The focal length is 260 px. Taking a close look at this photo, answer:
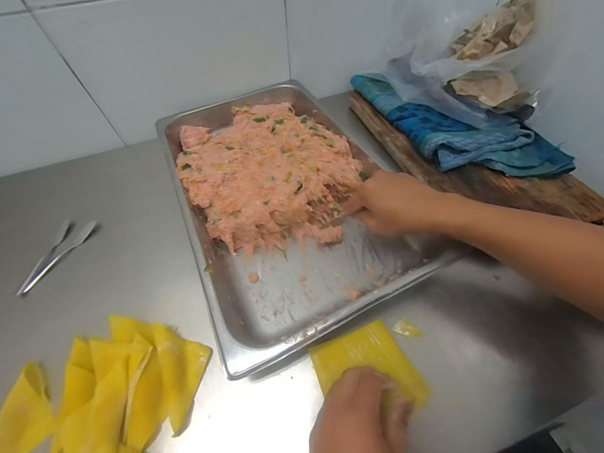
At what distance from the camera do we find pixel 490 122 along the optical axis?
448 millimetres

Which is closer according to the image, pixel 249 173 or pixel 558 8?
pixel 249 173

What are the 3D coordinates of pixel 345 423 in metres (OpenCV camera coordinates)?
(0.038, 0.170, 0.223)

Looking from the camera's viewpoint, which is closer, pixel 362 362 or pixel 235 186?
pixel 362 362

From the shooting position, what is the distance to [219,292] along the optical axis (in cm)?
31.6

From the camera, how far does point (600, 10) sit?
0.398 meters

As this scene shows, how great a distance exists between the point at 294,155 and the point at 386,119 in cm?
22.4

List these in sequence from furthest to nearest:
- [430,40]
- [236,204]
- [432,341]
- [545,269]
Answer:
[430,40] → [432,341] → [236,204] → [545,269]

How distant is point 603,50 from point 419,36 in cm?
29.5

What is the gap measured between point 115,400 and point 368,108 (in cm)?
62.5

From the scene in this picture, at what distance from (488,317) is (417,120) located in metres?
0.347

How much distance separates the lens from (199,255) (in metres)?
0.335

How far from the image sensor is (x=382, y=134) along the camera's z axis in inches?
20.31

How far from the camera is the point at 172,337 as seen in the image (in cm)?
32.3

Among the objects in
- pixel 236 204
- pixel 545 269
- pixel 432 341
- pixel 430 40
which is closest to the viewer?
pixel 545 269

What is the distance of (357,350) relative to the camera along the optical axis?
316 mm

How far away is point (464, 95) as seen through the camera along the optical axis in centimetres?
46.7

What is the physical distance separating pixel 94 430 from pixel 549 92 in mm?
977

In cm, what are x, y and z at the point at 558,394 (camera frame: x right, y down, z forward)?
(33.8, 22.1, 34.0)

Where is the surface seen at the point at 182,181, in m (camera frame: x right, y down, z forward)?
(-0.193, -0.074, 0.420)

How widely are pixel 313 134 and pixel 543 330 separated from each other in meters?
0.456

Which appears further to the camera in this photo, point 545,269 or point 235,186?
point 235,186

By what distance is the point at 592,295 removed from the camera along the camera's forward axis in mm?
253
